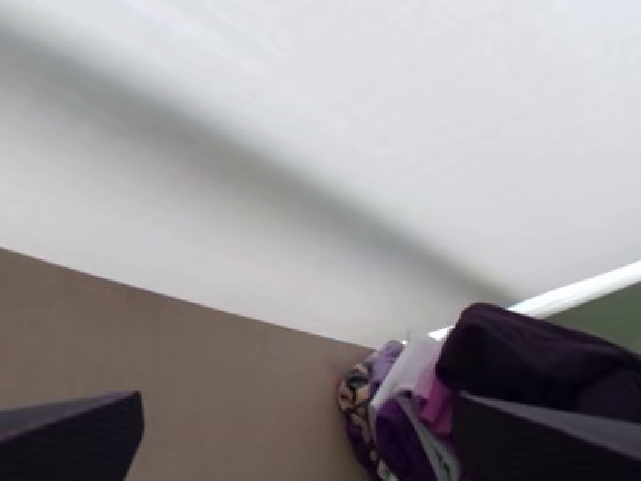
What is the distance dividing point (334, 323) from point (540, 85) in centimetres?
45.7

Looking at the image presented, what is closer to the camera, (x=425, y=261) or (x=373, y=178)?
(x=373, y=178)

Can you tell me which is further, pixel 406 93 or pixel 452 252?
pixel 452 252

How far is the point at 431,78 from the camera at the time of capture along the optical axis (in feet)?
1.408

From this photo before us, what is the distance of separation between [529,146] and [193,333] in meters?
0.417

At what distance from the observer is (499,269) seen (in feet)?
2.870

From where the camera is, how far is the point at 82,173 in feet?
1.546

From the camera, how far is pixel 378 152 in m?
0.524

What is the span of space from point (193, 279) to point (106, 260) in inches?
4.28

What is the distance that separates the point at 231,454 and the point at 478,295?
637mm

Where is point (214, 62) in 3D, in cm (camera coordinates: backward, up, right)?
(-38.5, 13.9, -8.1)

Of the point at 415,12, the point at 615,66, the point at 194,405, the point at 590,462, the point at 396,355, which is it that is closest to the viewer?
the point at 590,462

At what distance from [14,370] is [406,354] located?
484 millimetres

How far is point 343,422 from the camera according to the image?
0.672 metres

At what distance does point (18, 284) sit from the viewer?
393 millimetres

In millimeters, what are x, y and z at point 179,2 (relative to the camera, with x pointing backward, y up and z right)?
(-324, 165, -94)

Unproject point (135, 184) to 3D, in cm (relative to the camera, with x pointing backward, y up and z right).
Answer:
(-50.6, 5.9, -18.7)

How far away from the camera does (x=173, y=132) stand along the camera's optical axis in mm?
451

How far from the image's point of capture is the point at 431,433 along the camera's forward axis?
1.926 feet

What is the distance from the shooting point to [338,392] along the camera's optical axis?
689 millimetres

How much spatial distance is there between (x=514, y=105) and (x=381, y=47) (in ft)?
0.532

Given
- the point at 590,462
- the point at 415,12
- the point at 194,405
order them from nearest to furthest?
the point at 590,462 → the point at 415,12 → the point at 194,405

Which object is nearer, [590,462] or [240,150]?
[590,462]
